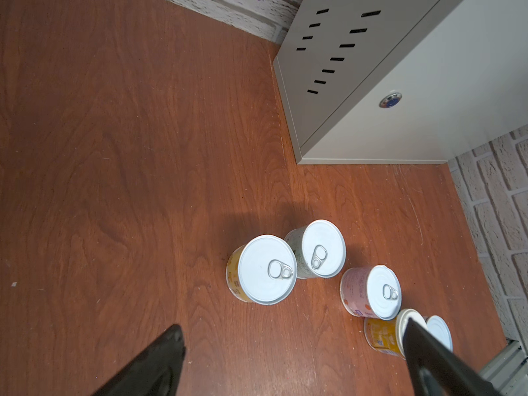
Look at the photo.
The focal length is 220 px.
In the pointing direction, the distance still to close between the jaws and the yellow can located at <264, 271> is 14.1 cm.
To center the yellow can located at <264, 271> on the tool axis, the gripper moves 3.3 cm to the left and 9.4 cm down.
